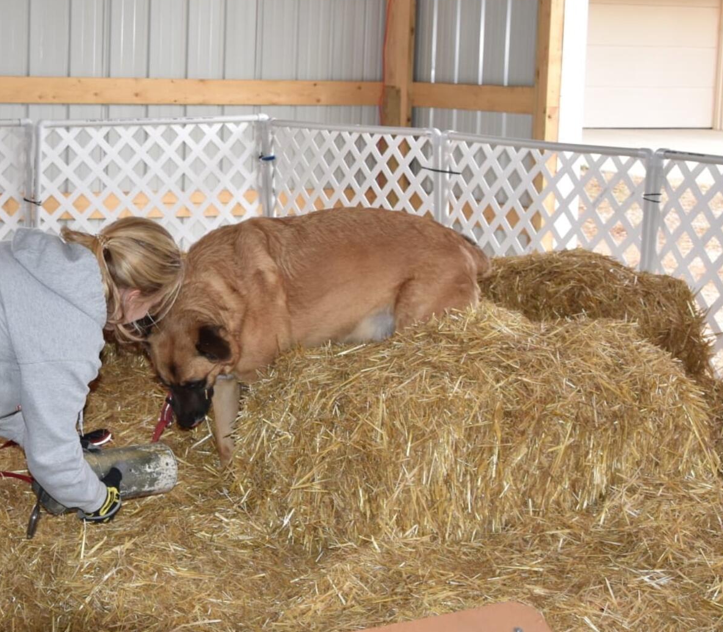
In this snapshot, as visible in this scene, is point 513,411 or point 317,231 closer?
point 513,411

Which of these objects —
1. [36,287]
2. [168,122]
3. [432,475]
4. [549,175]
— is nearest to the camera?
[36,287]

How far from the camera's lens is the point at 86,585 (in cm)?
332

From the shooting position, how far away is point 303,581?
11.3 ft

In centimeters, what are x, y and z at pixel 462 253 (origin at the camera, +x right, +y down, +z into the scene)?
(49, -30, 475)

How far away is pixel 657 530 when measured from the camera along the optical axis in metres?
3.62

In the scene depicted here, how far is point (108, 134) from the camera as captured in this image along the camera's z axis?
9788mm

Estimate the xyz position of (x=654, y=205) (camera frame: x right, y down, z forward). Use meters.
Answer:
(1.88, -0.71, 6.32)

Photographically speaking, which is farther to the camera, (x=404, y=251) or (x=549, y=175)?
(x=549, y=175)

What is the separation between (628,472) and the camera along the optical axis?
3.98 metres

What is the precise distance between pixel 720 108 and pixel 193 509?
17.5 m

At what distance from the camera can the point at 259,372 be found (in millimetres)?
4379

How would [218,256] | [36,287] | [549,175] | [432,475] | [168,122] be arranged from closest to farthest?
[36,287]
[432,475]
[218,256]
[549,175]
[168,122]

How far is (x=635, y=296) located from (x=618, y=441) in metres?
1.55

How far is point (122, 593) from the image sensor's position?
10.7ft

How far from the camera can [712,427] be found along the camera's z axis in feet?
15.9

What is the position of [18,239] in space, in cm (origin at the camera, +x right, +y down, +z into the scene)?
(-110, -25, 315)

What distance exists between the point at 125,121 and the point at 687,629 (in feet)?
22.2

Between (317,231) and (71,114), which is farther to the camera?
(71,114)

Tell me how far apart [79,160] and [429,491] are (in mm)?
5920

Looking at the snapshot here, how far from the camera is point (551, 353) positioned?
408cm

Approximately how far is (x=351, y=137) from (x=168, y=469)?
208 inches

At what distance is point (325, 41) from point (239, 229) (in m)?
6.44
